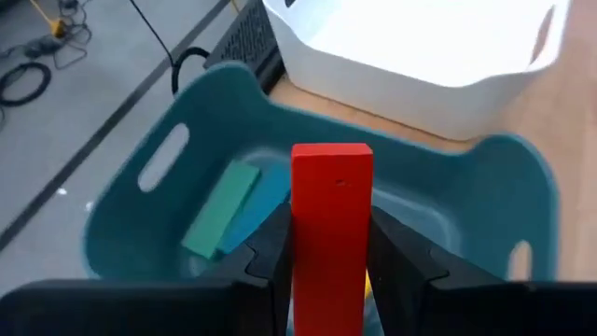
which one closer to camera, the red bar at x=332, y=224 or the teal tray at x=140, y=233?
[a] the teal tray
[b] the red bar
b
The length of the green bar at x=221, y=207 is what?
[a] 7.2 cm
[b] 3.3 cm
a
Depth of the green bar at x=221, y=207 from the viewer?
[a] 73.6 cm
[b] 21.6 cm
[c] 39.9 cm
b
